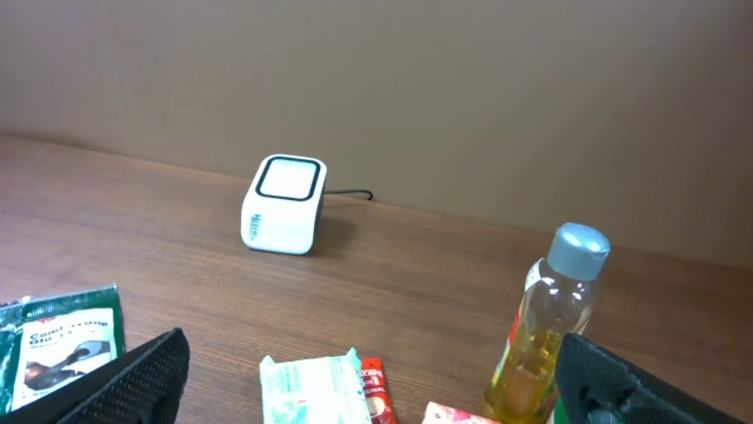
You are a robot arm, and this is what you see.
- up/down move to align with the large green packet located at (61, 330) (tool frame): 5.7 inches down
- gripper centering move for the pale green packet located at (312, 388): 1.7 inches left; 5.9 inches down
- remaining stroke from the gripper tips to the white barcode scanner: 13.4 inches
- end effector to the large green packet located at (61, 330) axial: 6.6 inches
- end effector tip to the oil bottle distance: 7.2 inches
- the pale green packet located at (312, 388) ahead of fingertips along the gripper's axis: 4.6 inches
